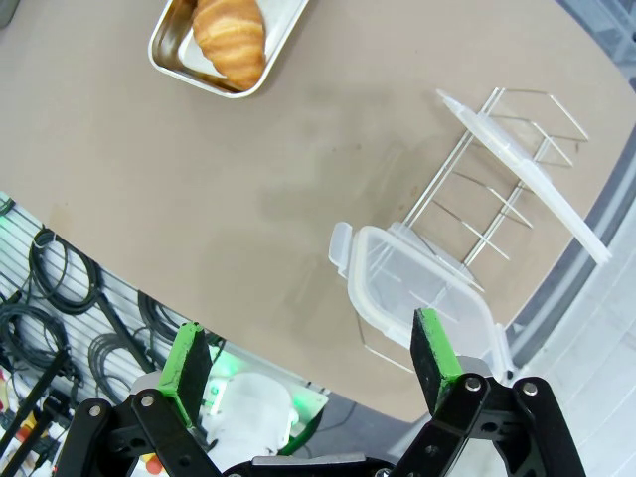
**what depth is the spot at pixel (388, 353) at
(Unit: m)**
~0.453 metres

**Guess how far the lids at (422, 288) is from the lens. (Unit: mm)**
~411 millimetres

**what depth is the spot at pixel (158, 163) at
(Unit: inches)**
~15.0 inches

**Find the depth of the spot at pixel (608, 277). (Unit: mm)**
~1185 millimetres

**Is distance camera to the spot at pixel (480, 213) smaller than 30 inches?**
Yes

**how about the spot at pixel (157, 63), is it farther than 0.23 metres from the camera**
Yes

